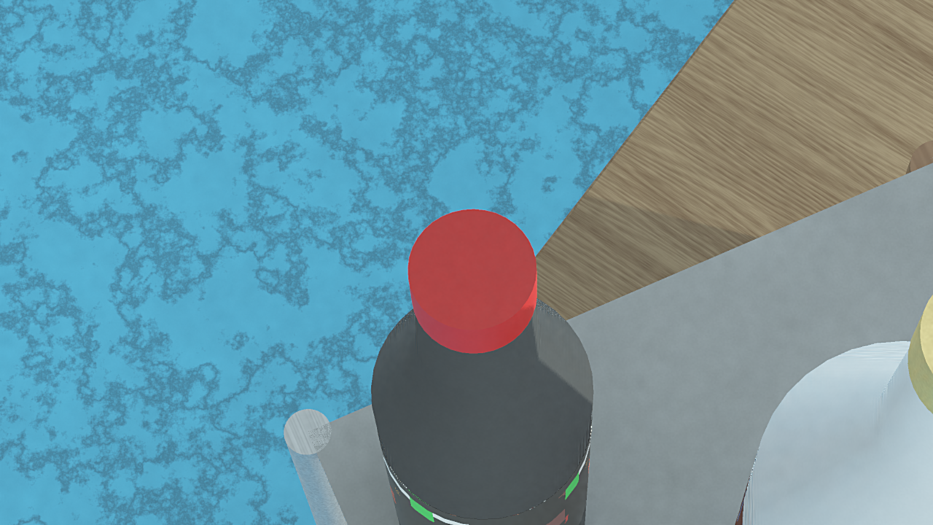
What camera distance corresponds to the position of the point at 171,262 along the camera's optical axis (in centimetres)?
242.2

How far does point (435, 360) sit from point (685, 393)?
0.713 ft

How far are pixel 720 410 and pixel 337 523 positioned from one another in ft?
0.536

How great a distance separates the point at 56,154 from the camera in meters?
2.469

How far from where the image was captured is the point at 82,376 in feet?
7.813

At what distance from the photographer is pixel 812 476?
0.545 m

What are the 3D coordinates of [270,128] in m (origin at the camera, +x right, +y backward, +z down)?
(-0.207, -2.472, -0.141)

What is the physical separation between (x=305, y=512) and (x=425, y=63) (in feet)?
1.645

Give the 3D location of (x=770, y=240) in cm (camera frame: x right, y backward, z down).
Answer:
(10.2, -79.2, -0.7)

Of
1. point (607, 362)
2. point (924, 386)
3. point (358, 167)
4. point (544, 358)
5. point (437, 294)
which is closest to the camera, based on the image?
point (924, 386)

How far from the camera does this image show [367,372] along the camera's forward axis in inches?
93.44

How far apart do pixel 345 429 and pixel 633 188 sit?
2.349 feet

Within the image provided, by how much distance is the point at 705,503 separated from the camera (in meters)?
0.761

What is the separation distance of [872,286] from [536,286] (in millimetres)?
263

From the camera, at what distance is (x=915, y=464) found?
0.504 m

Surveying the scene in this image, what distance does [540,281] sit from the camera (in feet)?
4.750

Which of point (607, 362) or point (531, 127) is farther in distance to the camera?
point (531, 127)

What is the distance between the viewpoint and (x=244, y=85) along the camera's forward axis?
8.169 feet

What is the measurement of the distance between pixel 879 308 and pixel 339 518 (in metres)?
0.212

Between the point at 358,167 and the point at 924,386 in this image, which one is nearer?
the point at 924,386

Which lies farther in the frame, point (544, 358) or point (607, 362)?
point (607, 362)

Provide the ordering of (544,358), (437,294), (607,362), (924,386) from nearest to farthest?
1. (924,386)
2. (437,294)
3. (544,358)
4. (607,362)

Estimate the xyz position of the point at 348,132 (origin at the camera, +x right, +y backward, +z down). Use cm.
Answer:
(-12.4, -246.7, -13.7)
